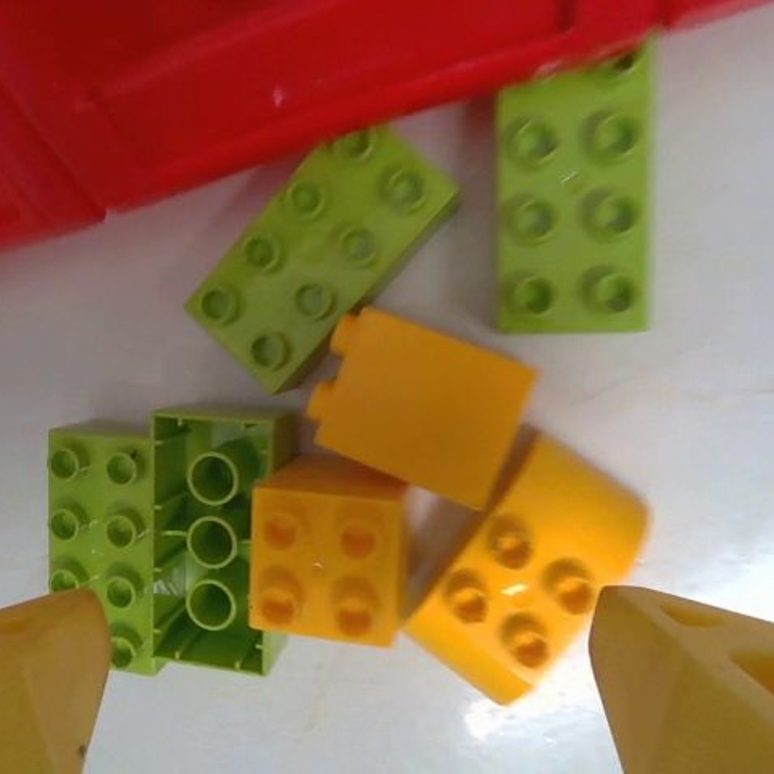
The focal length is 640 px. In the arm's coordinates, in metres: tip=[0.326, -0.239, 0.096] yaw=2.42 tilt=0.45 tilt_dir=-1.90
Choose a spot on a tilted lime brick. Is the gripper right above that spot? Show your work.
Tilted lime brick: pixel (321, 258)
Spot straight below the gripper: (380, 550)
Error right in the image ≈ -0.015 m
Error up in the image ≈ 0.063 m
Image right, in the arm's axes = (cos(yaw), sin(yaw)) = (cos(2.42), sin(2.42)) = (-0.751, 0.661)
Image up, in the arm's axes = (-sin(yaw), cos(yaw)) = (-0.661, -0.751)
Move = error right · image right + error up · image up = -0.015 · (-0.751, 0.661) + 0.063 · (-0.661, -0.751) = (-0.030, -0.057) m
New position = tip + move = (0.326, -0.239) + (-0.030, -0.057) = (0.296, -0.296) m
Length of the move = √((-0.030)² + (-0.057)²) = 0.064 m
Lined up (within 0.02 m)? 0.064 ≥ 0.02, so no
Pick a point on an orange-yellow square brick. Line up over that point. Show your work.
Orange-yellow square brick: pixel (329, 550)
Spot straight below the gripper: (380, 550)
Error right in the image ≈ -0.011 m
Error up in the image ≈ -0.001 m
Image right, in the arm's axes = (cos(yaw), sin(yaw)) = (cos(2.42), sin(2.42)) = (-0.751, 0.661)
Image up, in the arm's axes = (-sin(yaw), cos(yaw)) = (-0.661, -0.751)
Move = error right · image right + error up · image up = -0.011 · (-0.751, 0.661) + (-0.001) · (-0.661, -0.751) = (0.009, -0.007) m
New position = tip + move = (0.326, -0.239) + (0.009, -0.007) = (0.335, -0.246) m
Length of the move = √(0.009² + (-0.007)²) = 0.011 m
Lined up already (within 0.02 m)? 0.011 < 0.02, so yes
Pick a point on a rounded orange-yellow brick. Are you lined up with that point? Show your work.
Rounded orange-yellow brick: pixel (531, 563)
Spot straight below the gripper: (380, 550)
Error right in the image ≈ 0.031 m
Error up in the image ≈ -0.008 m
Image right, in the arm's axes = (cos(yaw), sin(yaw)) = (cos(2.42), sin(2.42)) = (-0.751, 0.661)
Image up, in the arm's axes = (-sin(yaw), cos(yaw)) = (-0.661, -0.751)
Move = error right · image right + error up · image up = 0.031 · (-0.751, 0.661) + (-0.008) · (-0.661, -0.751) = (-0.018, 0.026) m
New position = tip + move = (0.326, -0.239) + (-0.018, 0.026) = (0.308, -0.213) m
Length of the move = √((-0.018)² + 0.026²) = 0.032 m
Lined up (within 0.02 m)? 0.032 ≥ 0.02, so no
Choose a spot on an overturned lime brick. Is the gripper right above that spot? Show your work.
Overturned lime brick: pixel (215, 542)
Spot straight below the gripper: (380, 550)
Error right in the image ≈ -0.046 m
Error up in the image ≈ -0.007 m
Image right, in the arm's axes = (cos(yaw), sin(yaw)) = (cos(2.42), sin(2.42)) = (-0.751, 0.661)
Image up, in the arm's axes = (-sin(yaw), cos(yaw)) = (-0.661, -0.751)
Move = error right · image right + error up · image up = -0.046 · (-0.751, 0.661) + (-0.007) · (-0.661, -0.751) = (0.039, -0.025) m
New position = tip + move = (0.326, -0.239) + (0.039, -0.025) = (0.365, -0.264) m
Length of the move = √(0.039² + (-0.025)²) = 0.046 m
Lined up (within 0.02 m)? 0.046 ≥ 0.02, so no
